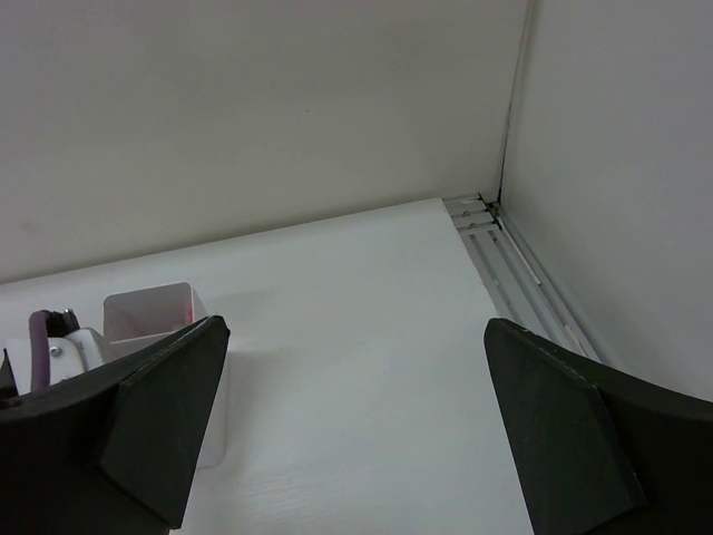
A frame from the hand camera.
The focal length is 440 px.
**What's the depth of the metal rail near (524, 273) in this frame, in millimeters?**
608 mm.

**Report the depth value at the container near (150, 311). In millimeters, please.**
479 mm.

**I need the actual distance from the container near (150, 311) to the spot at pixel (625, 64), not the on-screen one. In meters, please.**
0.535 m.

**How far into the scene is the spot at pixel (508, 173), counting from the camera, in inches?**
26.5 in.

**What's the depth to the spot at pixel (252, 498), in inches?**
17.0 in.

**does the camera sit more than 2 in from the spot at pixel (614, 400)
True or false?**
True.

